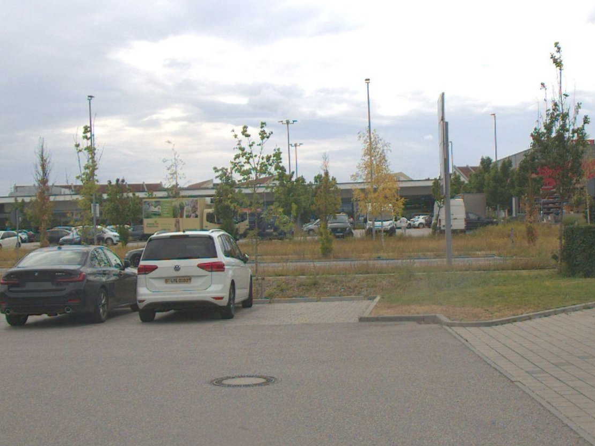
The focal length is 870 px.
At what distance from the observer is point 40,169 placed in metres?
34.9

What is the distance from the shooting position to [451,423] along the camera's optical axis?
6.82m

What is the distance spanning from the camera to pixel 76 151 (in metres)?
25.8

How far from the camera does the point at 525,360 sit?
32.7 ft

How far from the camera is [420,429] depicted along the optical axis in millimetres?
6670

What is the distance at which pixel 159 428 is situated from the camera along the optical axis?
23.1 feet

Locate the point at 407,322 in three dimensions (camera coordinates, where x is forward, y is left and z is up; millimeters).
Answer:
(14272, -1819, -1575)

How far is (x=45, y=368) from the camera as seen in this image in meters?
10.3

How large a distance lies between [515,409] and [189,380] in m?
3.58

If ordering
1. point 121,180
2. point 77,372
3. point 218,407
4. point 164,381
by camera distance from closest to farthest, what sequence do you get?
point 218,407
point 164,381
point 77,372
point 121,180

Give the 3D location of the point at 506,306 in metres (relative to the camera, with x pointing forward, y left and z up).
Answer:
(15.34, -3.73, -1.43)

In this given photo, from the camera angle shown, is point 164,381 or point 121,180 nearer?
point 164,381

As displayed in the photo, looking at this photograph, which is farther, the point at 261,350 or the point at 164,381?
the point at 261,350

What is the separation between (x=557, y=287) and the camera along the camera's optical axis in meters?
19.3

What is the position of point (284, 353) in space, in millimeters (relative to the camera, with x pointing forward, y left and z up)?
(11091, 168, -1585)

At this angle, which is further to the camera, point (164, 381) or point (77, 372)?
point (77, 372)

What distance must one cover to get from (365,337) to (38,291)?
6.75m

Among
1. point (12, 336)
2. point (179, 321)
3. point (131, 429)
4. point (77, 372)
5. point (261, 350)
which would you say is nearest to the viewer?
point (131, 429)

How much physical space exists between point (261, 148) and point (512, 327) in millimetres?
12798

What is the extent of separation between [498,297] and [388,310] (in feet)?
7.82

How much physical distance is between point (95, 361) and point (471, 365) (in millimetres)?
4554

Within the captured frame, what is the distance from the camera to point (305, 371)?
9.43 m

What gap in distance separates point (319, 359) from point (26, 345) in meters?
5.07
